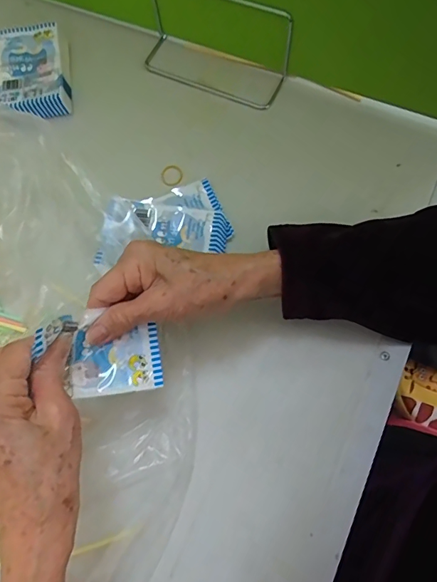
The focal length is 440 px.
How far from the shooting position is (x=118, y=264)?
0.297 metres

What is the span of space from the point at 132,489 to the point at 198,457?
0.054 metres

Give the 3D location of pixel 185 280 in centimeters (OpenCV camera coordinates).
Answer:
(-2.2, -0.7, 29.2)

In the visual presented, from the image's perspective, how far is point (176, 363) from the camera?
14.07 inches

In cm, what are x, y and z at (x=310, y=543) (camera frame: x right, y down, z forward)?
(6.7, 18.3, 32.2)

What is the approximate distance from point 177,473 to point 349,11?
34.3 cm

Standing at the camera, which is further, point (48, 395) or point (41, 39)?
point (41, 39)

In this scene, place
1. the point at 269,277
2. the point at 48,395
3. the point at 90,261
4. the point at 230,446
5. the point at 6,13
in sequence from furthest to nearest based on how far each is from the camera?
1. the point at 6,13
2. the point at 90,261
3. the point at 230,446
4. the point at 269,277
5. the point at 48,395

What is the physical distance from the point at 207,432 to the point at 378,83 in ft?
1.091

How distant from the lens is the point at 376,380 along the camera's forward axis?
36.0 centimetres

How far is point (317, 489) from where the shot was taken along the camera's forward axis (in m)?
0.337

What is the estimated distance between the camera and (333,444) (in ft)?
1.146

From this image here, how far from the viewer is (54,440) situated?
0.239m

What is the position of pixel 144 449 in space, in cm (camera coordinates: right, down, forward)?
(-5.7, 12.2, 33.7)

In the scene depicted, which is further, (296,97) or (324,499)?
(296,97)

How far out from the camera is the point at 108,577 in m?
0.312

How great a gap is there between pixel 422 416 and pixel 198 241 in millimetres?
498

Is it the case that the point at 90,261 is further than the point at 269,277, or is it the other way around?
the point at 90,261

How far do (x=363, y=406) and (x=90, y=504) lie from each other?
223 millimetres

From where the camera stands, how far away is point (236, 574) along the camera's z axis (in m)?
0.324

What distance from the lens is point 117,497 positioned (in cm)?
32.8

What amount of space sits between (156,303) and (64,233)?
150 millimetres

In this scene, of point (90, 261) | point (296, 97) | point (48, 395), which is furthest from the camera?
point (296, 97)
